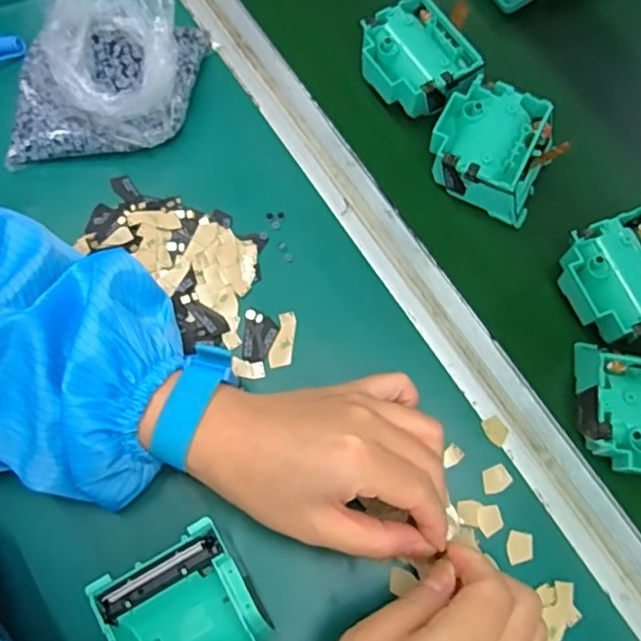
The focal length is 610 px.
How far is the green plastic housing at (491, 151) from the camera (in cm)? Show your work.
Edge pixels: (513, 87), (465, 204)
Actual span: about 8.7 cm
Span in the image = sqrt((513 - 465)^2 + (204 - 87)^2) = 126 px
Distance from the camera = focal length * actual span / span in the image = 610 * 8.7 / 126 = 42.1 cm
